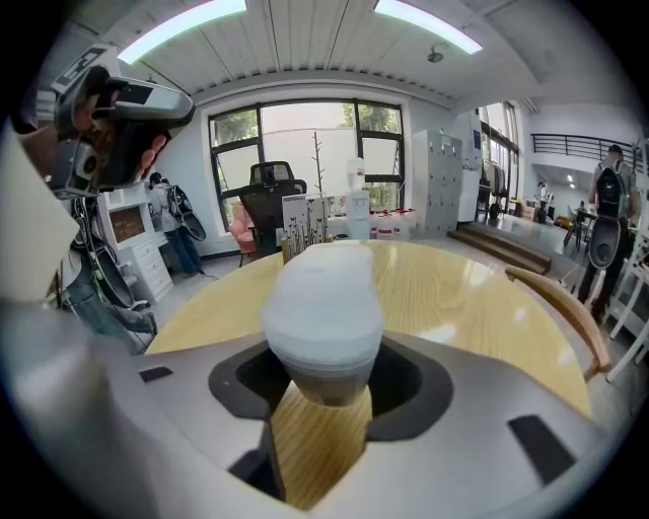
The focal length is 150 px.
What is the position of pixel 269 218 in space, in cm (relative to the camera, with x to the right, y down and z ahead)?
(-49.5, -29.0, 119.7)

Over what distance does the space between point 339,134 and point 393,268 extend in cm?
299.6

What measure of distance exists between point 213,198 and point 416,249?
3.12 meters

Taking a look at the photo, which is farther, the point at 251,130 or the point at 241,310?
the point at 251,130

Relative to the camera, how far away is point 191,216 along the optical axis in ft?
5.77

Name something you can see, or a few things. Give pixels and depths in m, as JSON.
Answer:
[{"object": "cloudy white lid", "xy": [322, 305], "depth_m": 0.074}]

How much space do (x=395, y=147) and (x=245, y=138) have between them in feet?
9.30

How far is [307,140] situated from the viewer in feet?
7.56

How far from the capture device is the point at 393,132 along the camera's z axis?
2425mm

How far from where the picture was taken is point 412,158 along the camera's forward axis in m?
2.33

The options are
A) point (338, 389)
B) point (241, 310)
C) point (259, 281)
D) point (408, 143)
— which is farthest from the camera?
point (408, 143)

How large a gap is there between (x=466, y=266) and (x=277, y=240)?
1265 mm

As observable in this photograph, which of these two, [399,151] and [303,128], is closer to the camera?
[303,128]

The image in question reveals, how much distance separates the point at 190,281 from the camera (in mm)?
1747

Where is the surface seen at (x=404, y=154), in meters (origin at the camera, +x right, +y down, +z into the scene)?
(1.482, -1.962, 2.540)

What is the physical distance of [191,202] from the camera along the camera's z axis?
206.7cm

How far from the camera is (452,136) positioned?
223.7 centimetres

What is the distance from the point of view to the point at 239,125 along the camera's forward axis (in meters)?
2.00
